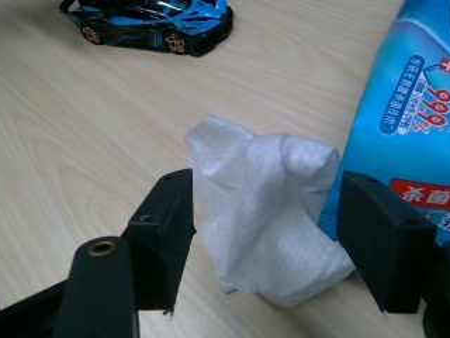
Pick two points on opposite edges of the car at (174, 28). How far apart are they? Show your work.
Real size: about 13.6 cm
Edge pixels: (79, 28), (231, 28)
Size in the image = 231 - 79 = 152 px
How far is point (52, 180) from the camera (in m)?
0.202
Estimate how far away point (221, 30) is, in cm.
24.7
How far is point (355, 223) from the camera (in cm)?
8.6
